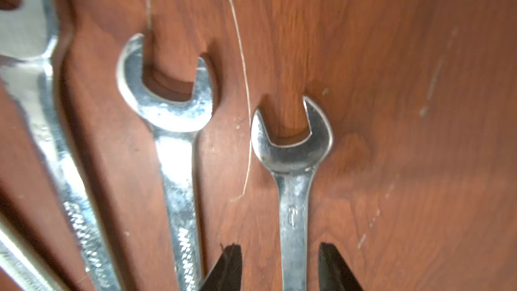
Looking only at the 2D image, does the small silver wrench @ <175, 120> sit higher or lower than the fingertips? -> Higher
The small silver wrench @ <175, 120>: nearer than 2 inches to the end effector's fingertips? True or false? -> False
